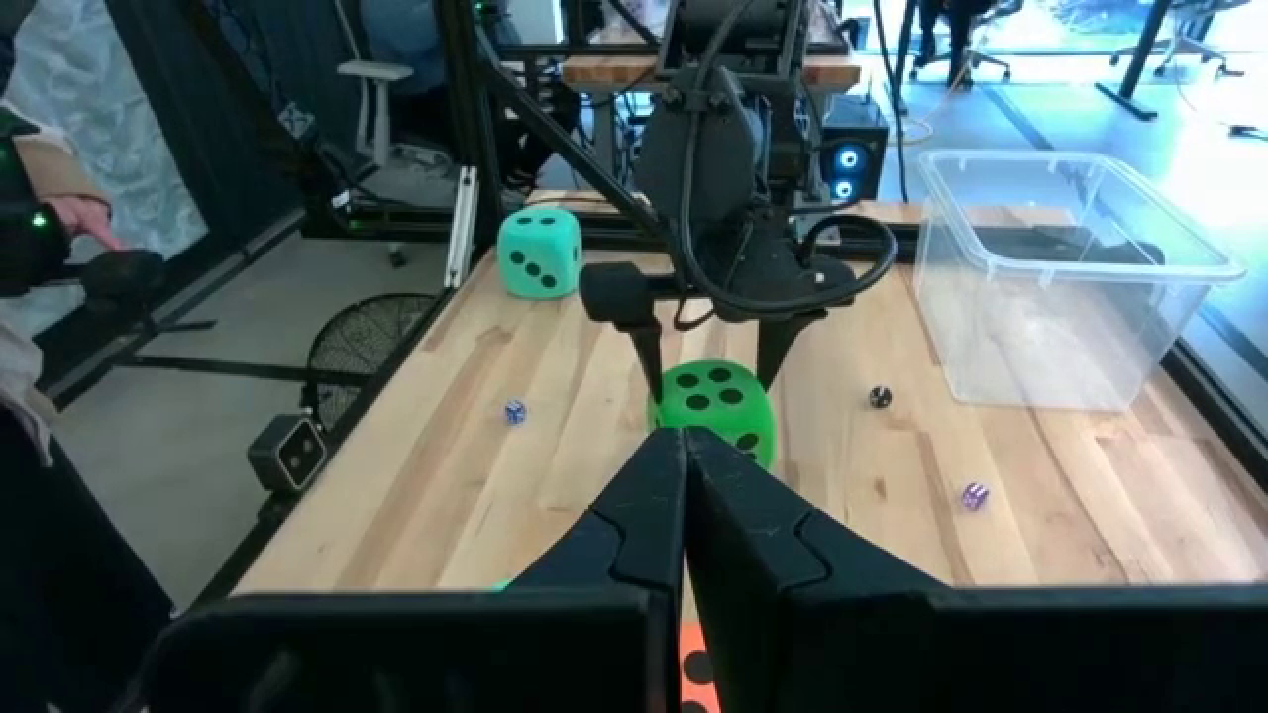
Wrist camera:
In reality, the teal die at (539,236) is 90 millimetres wide.
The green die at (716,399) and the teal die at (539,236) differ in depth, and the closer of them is the green die.
